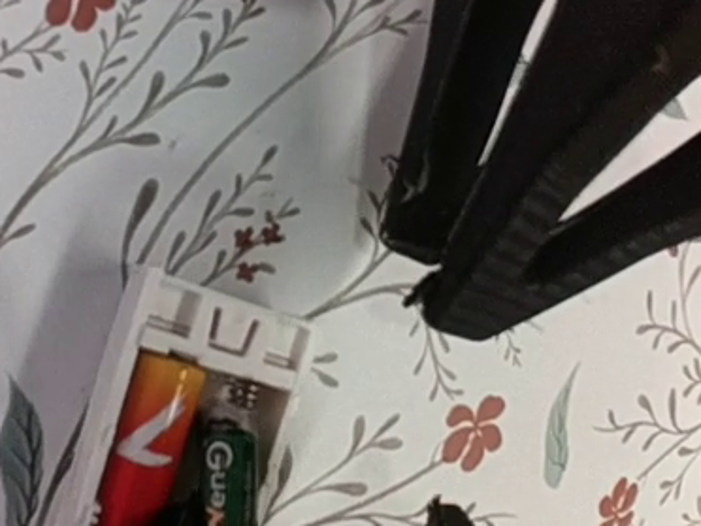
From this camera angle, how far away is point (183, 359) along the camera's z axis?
0.091 metres

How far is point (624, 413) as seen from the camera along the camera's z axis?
16.5 cm

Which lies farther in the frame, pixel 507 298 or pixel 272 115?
pixel 272 115

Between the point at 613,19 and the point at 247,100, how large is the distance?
0.074 m

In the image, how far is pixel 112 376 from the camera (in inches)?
3.42

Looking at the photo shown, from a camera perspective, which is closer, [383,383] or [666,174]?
[666,174]

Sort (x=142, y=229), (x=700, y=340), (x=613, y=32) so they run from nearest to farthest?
(x=613, y=32)
(x=142, y=229)
(x=700, y=340)

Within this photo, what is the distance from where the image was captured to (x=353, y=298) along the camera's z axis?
0.127 meters

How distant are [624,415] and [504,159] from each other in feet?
0.387

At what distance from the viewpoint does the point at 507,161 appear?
7.8 cm

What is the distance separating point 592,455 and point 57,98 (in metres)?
0.152

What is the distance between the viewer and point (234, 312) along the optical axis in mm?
93

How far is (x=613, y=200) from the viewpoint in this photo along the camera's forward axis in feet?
0.313

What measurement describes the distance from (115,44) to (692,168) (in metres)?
0.101

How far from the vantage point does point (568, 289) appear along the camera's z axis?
9.8 centimetres

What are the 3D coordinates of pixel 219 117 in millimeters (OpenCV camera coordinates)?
(-24, -27, 115)

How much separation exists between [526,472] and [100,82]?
0.129 metres

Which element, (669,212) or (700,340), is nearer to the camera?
(669,212)

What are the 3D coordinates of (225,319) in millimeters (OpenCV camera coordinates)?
(-18, 8, 93)

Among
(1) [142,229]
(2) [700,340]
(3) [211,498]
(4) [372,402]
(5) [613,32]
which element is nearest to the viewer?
(5) [613,32]

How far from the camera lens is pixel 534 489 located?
15.0cm

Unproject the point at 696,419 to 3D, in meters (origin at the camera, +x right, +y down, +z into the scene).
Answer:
(0.111, 0.052, 0.183)

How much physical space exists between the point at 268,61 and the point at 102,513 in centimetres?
8.6
